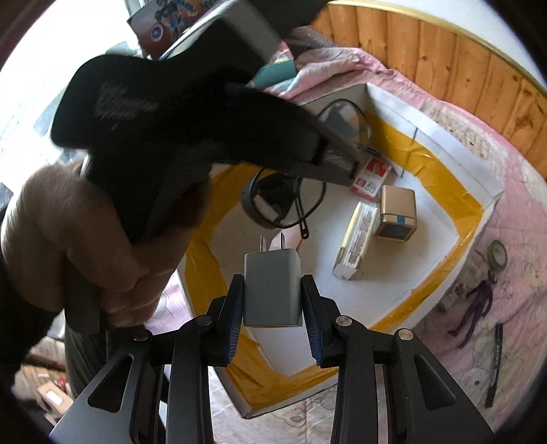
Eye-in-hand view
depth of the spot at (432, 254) 8.5 in.
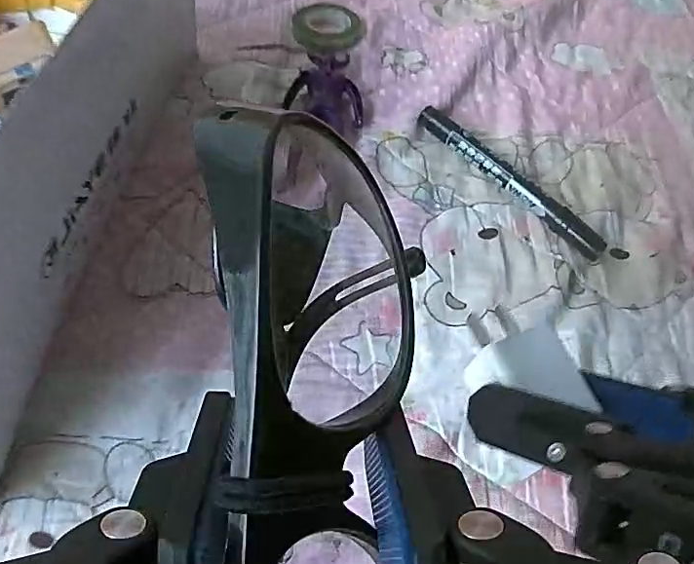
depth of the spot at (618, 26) 18.3 in.
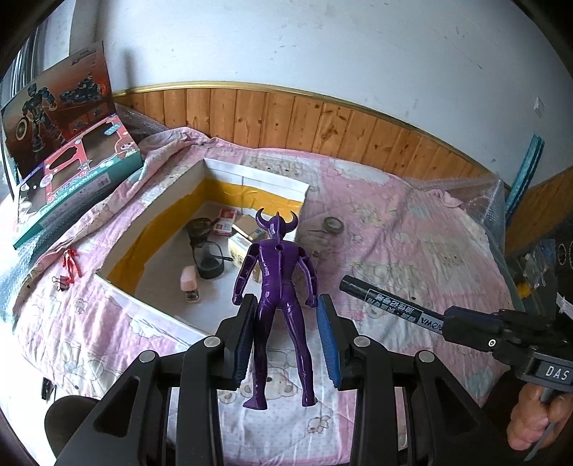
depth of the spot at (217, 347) 2.9 in.
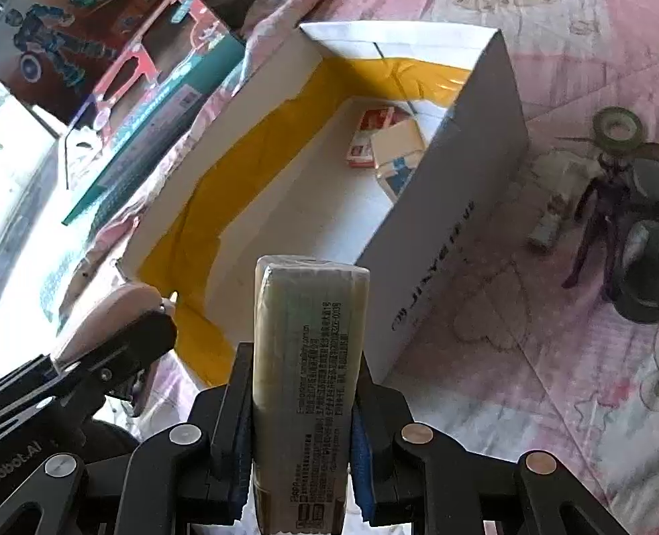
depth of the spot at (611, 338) 9.1 in.
